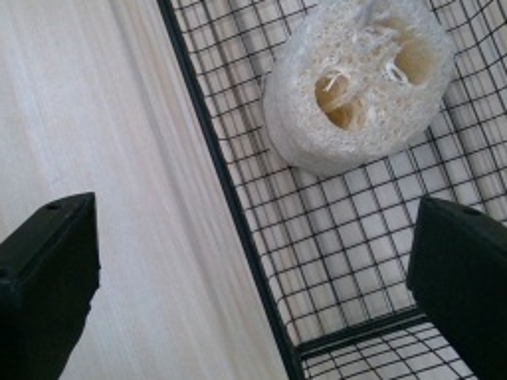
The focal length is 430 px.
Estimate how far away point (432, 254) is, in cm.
9.0
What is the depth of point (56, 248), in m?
0.08
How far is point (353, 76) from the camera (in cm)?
15.7
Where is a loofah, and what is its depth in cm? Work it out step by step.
Position in the image: (361, 74)
Edges: (299, 27), (410, 138)
Apparent size = sqrt((410 - 299)^2 + (138 - 27)^2) = 157 px
Real size: about 5.8 cm
Distance = focal length * real size / apparent size = 430 * 5.8 / 157 = 15.9 cm
